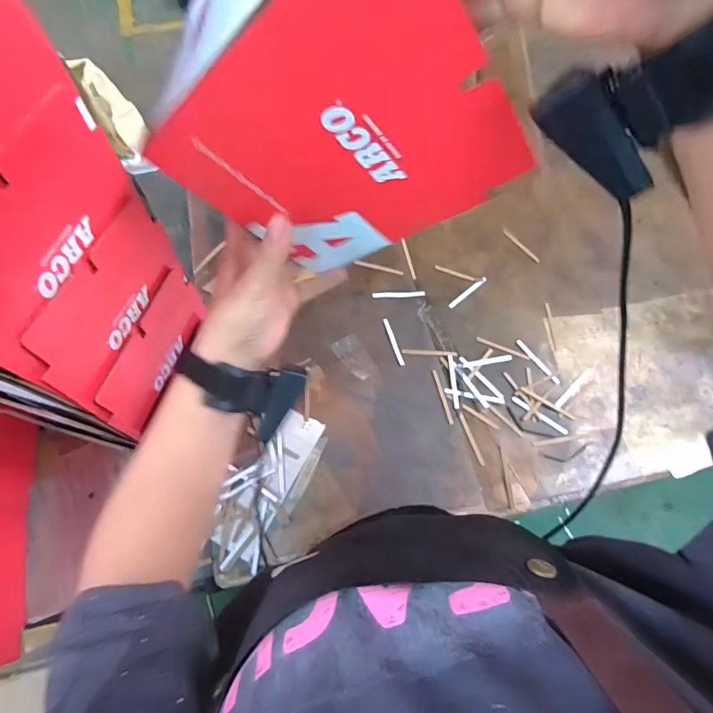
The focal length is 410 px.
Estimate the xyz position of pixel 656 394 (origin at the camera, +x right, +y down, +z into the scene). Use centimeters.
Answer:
(48.4, 6.1, 66.2)

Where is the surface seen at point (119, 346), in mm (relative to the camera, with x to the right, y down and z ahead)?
(-220, -9, 381)

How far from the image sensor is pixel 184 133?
0.257 metres

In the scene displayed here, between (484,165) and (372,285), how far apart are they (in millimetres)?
503

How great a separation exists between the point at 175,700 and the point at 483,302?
2.223 feet

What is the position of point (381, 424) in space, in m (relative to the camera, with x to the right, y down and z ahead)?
(0.041, 0.110, 0.664)

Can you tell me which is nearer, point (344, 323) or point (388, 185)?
point (388, 185)

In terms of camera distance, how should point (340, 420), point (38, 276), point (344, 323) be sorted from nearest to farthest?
1. point (38, 276)
2. point (340, 420)
3. point (344, 323)

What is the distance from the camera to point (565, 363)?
0.699 metres

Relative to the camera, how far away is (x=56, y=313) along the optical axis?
1.002 ft

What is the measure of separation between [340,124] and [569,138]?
126 mm

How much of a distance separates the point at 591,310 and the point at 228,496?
71.4 centimetres

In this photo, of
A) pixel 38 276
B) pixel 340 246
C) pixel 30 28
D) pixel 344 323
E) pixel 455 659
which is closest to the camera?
pixel 455 659

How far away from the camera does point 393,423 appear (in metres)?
0.663

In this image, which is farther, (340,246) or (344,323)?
(344,323)

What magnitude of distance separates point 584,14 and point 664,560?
29.0cm

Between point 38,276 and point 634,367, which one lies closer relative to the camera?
point 38,276

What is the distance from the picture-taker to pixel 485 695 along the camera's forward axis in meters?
0.187

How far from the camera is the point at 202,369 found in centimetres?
31.9

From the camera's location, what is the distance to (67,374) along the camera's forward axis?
33.2 cm

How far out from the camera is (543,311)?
0.745 metres

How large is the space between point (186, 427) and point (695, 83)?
1.134ft

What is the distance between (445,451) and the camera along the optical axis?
644 millimetres
